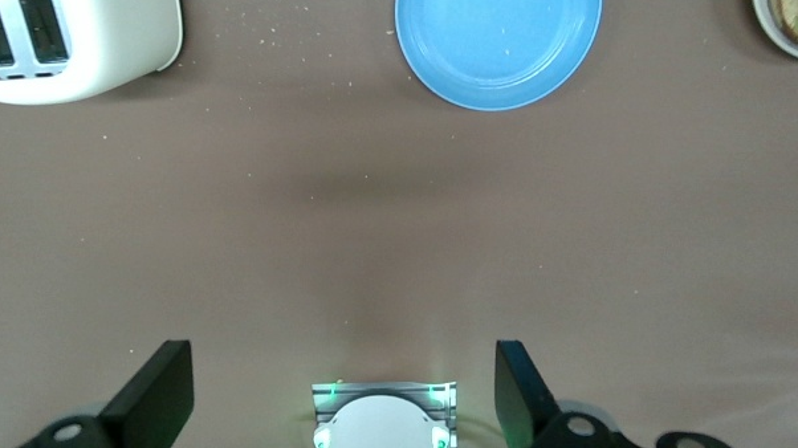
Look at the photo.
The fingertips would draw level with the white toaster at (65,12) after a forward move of 21.3 cm.
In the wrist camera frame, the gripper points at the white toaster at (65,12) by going up.
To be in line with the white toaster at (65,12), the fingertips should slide 21.4 cm left.
